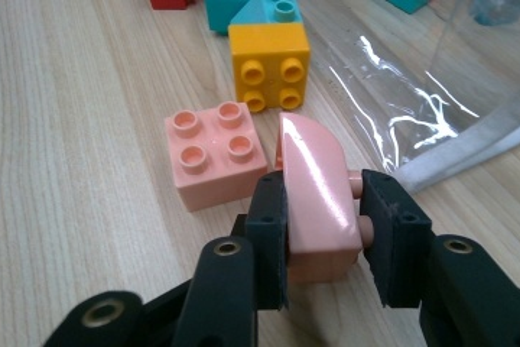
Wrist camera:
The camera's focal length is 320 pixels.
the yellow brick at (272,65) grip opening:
1.2 inches.
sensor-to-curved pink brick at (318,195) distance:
3.4 inches.
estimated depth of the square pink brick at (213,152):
4.4 inches.
